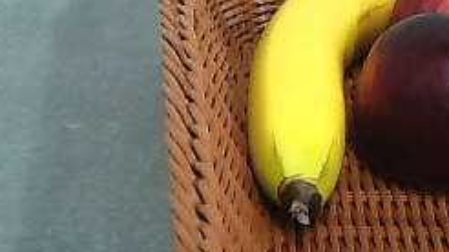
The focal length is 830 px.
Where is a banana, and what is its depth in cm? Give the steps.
Pixel: (329, 22)
Edges: (253, 62), (343, 93)
Apparent span = sqrt((343 - 253)**2 + (93 - 62)**2) = 95 px
Actual span ~ 3.7 cm
Depth = focal length * actual span / apparent span = 830 * 3.7 / 95 = 32.3 cm
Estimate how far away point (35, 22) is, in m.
0.454
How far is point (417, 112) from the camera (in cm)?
29.4
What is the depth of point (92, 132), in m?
0.366
